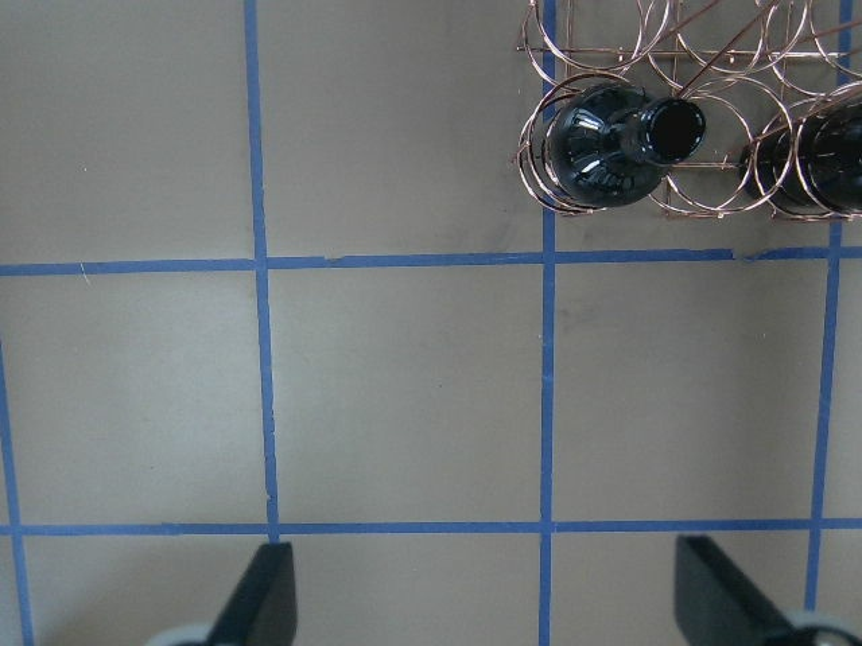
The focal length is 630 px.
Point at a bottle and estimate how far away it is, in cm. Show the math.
Position in the image: (609, 147)
Opposite edges: (578, 95), (656, 186)
Apparent size = sqrt((656 - 578)^2 + (186 - 95)^2) = 120 px
Actual size: about 6.9 cm
Distance = focal length * actual size / apparent size = 630 * 6.9 / 120 = 36.2 cm
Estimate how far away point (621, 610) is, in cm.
56.9
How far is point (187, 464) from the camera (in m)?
0.563
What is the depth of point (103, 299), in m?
0.546
